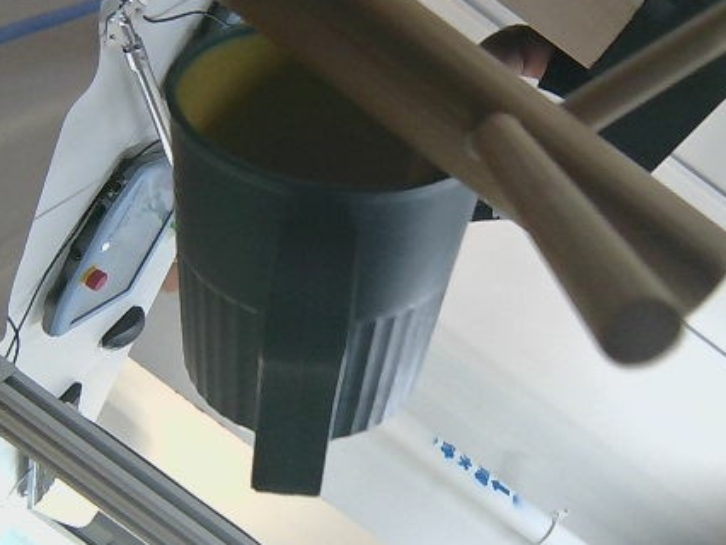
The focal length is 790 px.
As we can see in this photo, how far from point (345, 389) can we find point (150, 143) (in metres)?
0.877

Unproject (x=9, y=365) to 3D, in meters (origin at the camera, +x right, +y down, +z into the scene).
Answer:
(-0.314, 0.083, 0.707)

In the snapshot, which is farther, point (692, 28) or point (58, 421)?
point (58, 421)

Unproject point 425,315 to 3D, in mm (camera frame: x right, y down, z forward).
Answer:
(17, 12, 210)

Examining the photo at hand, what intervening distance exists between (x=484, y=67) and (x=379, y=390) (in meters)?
0.100

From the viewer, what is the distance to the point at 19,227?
1.938 ft

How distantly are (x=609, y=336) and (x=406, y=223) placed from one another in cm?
9.5

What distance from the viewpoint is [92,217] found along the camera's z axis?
1.004 metres

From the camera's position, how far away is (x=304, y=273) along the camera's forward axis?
0.168m

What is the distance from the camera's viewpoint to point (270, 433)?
0.182m

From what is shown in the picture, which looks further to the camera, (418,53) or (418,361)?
(418,361)

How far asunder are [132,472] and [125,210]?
0.419 metres

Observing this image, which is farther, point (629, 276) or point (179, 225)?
point (179, 225)

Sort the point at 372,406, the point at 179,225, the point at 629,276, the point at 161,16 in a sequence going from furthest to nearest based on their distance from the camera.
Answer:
the point at 161,16 → the point at 372,406 → the point at 179,225 → the point at 629,276

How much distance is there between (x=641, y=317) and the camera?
0.083 m

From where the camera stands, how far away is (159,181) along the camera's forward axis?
3.473 feet

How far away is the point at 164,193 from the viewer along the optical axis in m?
1.116

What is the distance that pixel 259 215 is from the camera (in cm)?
17.5

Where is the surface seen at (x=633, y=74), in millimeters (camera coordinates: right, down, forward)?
(58, -43, 170)

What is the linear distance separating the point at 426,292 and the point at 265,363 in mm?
52

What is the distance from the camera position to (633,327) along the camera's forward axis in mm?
84

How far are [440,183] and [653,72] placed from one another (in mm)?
52

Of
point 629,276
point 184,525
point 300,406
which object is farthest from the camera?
point 184,525
